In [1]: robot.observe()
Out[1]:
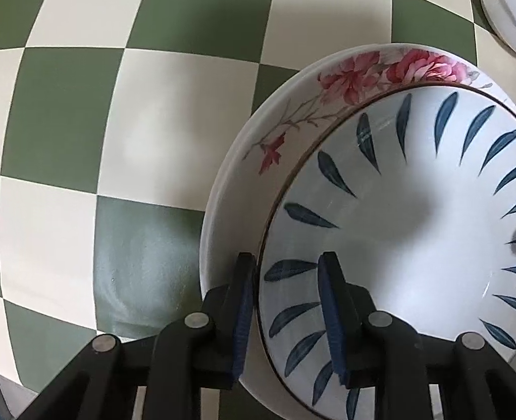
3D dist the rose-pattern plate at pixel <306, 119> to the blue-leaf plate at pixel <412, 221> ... 0.088 m
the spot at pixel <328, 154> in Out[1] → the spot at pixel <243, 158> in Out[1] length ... 0.036 m
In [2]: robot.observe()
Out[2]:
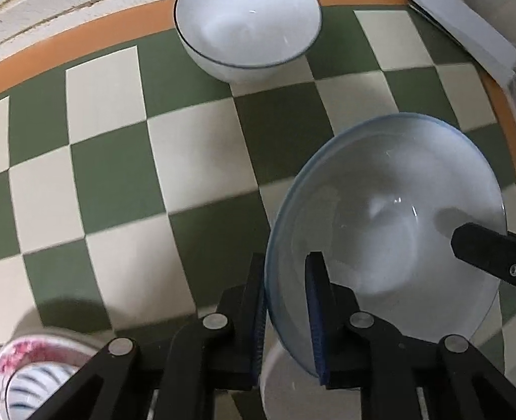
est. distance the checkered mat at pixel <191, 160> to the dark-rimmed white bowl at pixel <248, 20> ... 0.147 m
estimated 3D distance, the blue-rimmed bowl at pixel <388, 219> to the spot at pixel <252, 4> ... 0.230 m
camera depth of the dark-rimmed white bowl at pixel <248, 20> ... 0.257 m
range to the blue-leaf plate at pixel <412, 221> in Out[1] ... 0.157 m
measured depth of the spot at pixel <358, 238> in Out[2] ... 0.151 m
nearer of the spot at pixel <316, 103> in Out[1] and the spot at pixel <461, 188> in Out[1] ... the spot at pixel <316, 103> in Out[1]
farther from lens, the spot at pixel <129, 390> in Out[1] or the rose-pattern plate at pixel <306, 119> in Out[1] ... the rose-pattern plate at pixel <306, 119> in Out[1]
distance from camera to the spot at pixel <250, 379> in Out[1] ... 0.126 m
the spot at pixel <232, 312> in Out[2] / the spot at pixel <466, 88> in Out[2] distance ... 0.369 m
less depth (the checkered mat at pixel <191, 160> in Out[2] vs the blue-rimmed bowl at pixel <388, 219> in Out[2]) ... the blue-rimmed bowl
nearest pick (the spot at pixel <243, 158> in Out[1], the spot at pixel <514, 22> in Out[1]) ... the spot at pixel <243, 158> in Out[1]
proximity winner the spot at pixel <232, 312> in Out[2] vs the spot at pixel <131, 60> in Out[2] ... the spot at pixel <232, 312> in Out[2]
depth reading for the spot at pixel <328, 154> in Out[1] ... 0.125 m
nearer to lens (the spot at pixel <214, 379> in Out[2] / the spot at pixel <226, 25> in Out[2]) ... the spot at pixel <214, 379> in Out[2]
